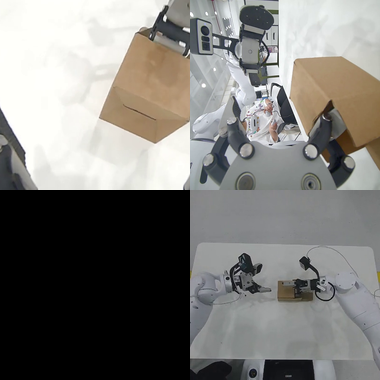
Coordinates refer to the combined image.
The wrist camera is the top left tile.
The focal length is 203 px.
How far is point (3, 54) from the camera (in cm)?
26.7
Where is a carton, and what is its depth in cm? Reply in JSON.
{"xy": [154, 81], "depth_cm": 20.2}
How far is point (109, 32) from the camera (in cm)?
33.1
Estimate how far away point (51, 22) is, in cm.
31.4
